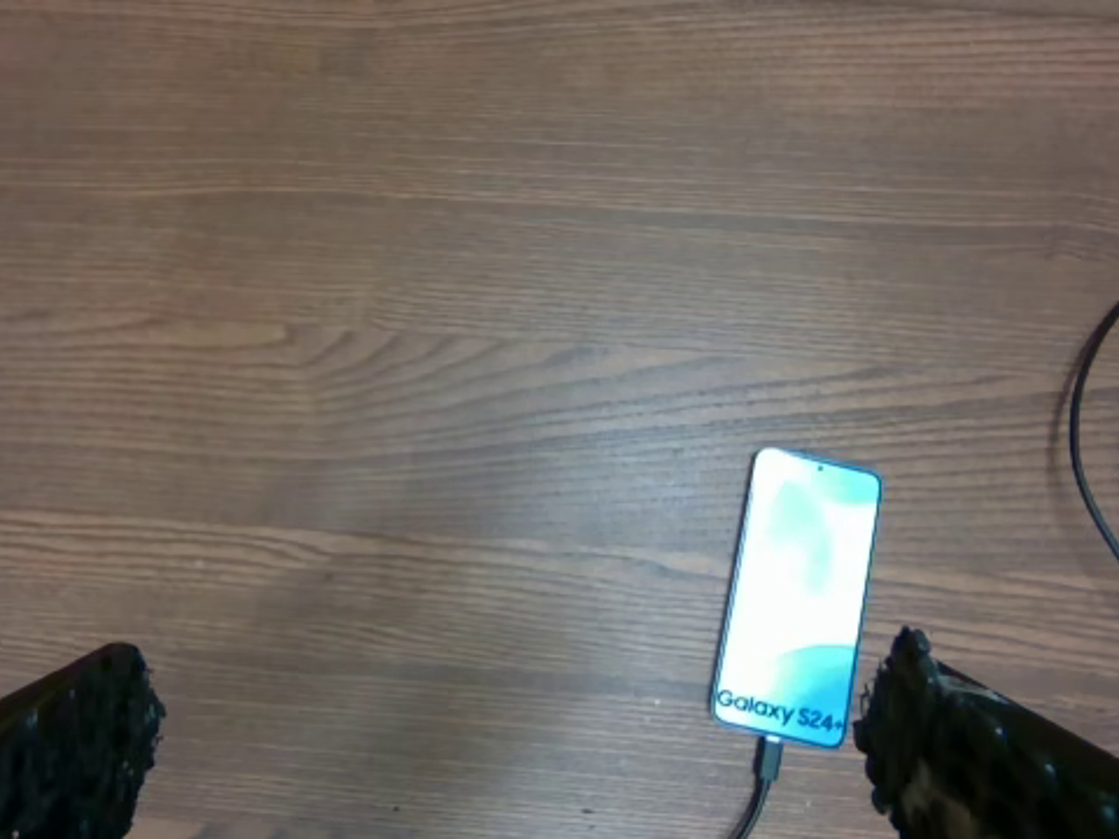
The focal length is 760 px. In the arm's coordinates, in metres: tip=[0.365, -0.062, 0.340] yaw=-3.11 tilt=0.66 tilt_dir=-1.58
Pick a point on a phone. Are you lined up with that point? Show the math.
Phone: at (793, 614)
Going straight down, the gripper lands at: (499, 603)
Offset right in the image ≈ 0.167 m
Offset up in the image ≈ -0.004 m
Image right, in the arm's axes = (cos(yaw), sin(yaw)) = (cos(-3.11), sin(-3.11)) = (-1.000, -0.032)
Image up, in the arm's axes = (-sin(yaw), cos(yaw)) = (0.032, -1.000)
Move = offset right · image right + offset up · image up = 0.167 · (-1.000, -0.032) + (-0.004) · (0.032, -1.000) = (-0.167, -0.001) m
Target = tip + move = (0.365, -0.062) + (-0.167, -0.001) = (0.198, -0.063) m
Distance to move = √((-0.167)² + (-0.001)²) = 0.167 m
Lined up (within 0.02 m)? 0.167 ≥ 0.02, so no
